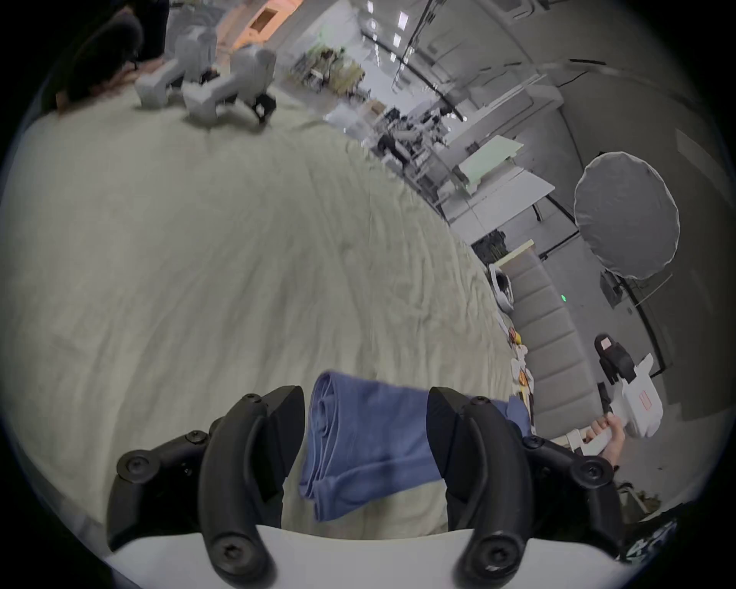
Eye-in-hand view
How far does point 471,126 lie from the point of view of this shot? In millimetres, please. 3972
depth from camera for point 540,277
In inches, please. 39.8
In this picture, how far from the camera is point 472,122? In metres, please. 3.920
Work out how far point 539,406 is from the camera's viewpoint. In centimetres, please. 73.5
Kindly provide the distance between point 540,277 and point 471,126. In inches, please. 210.1
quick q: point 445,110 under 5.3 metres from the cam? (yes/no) Yes
